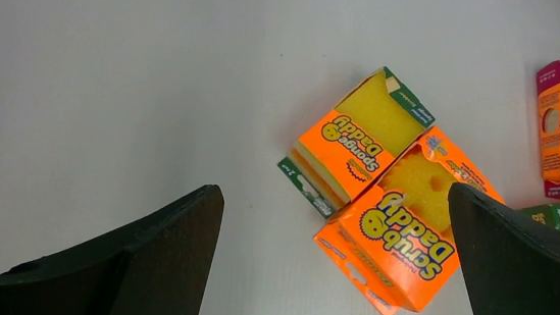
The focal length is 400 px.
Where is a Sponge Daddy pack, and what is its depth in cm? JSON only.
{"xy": [391, 240], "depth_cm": 33.6}
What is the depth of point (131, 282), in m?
0.085
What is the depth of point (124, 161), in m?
0.339
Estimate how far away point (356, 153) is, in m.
0.342
